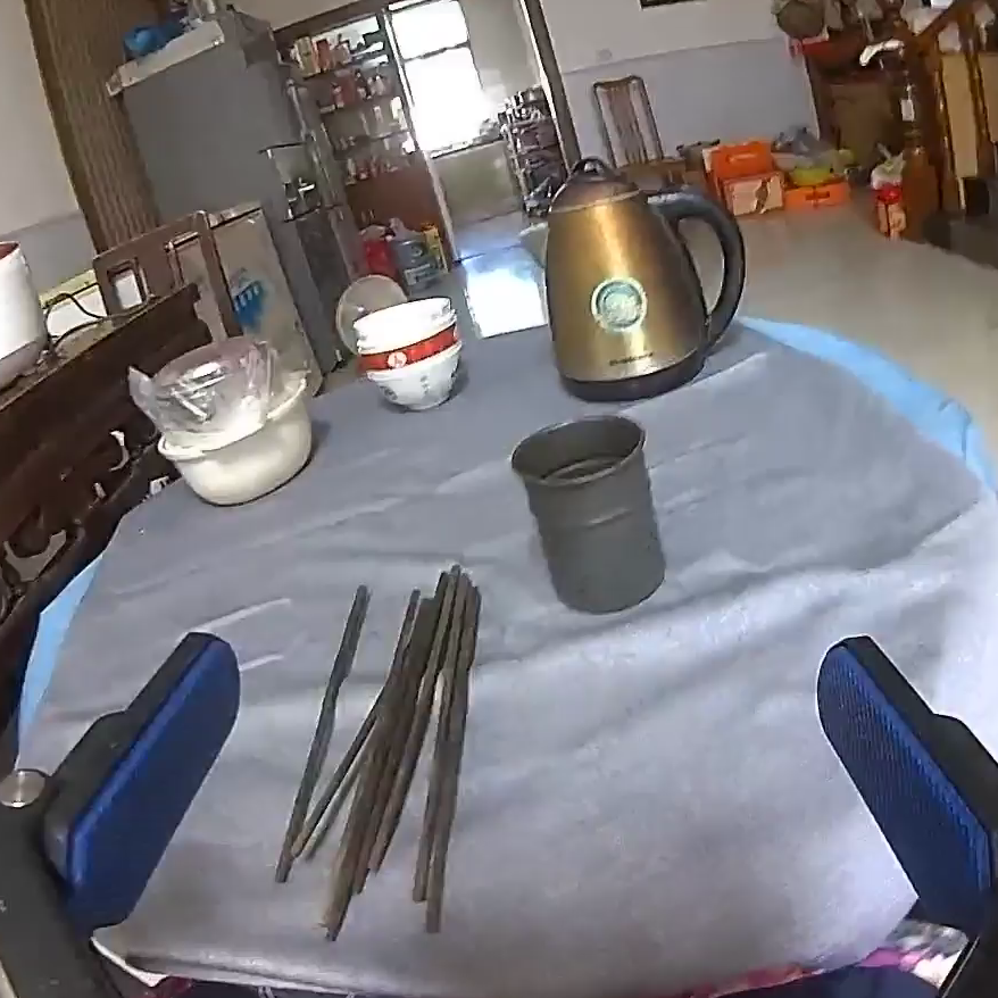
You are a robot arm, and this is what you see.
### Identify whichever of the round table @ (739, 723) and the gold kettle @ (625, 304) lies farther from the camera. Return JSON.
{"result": "gold kettle"}

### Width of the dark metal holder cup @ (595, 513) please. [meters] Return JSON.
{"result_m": 0.074}

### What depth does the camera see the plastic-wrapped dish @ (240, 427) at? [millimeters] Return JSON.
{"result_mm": 675}

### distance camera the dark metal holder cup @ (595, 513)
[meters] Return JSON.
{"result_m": 0.396}

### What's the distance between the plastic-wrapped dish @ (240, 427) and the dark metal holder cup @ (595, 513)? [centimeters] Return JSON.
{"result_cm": 43.4}

